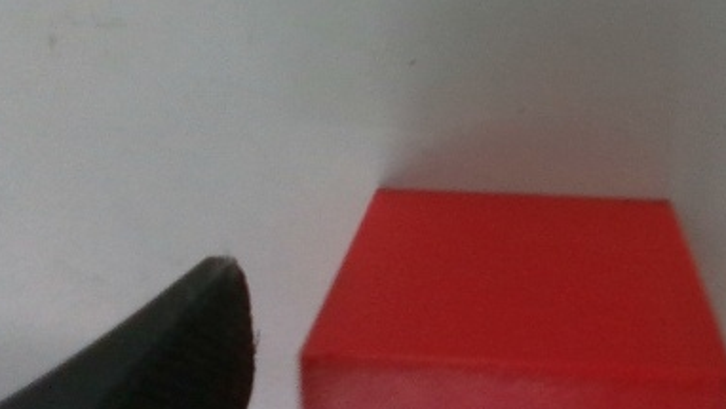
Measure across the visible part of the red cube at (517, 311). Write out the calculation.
Real span ~ 5.7 cm
Edge pixels: (320, 311), (713, 311)
Span in the image = 713 - 320 = 393 px
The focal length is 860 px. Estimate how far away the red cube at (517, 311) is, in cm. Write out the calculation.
Depth = focal length * real span / span in the image = 860 * 5.7 / 393 = 12.5 cm
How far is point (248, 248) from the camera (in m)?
0.158
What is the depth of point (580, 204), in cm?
15.2
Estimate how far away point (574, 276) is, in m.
0.129
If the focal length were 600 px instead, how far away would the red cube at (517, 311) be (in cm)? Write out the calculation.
Depth = focal length * real span / span in the image = 600 * 5.7 / 393 = 8.7 cm
